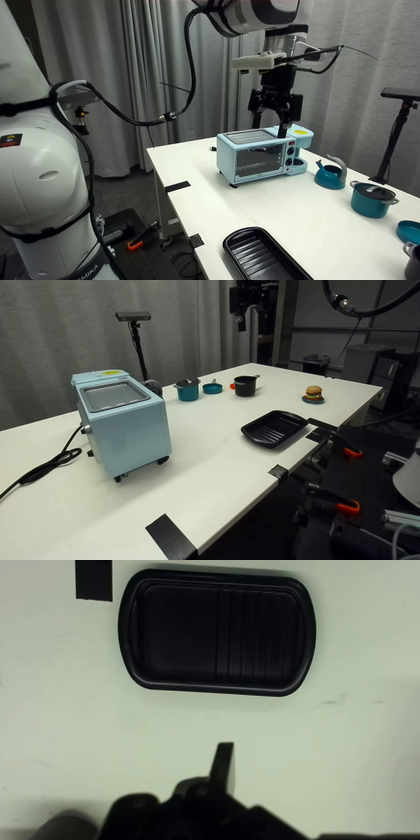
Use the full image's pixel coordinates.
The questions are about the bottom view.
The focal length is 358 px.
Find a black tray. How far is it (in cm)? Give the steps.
Position in the image: (216, 631)
Edges: (118, 626), (315, 638)
Span in the image = sqrt((315 - 118)^2 + (638 - 626)^2) = 197 px
Physical span: about 25.7 cm
Distance = focal length * physical span / span in the image = 358 * 25.7 / 197 = 46.7 cm
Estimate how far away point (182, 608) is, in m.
0.484
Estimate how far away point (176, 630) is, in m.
0.491
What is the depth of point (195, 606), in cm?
48.3
